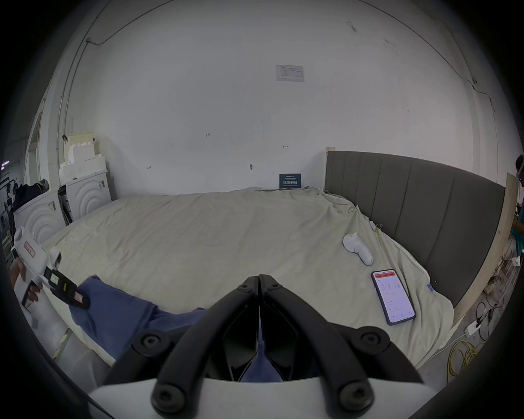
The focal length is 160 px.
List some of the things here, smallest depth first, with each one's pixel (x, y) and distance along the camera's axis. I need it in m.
white handheld controller: [352, 242], 0.419 m
dark blue sign: [286, 180], 1.223 m

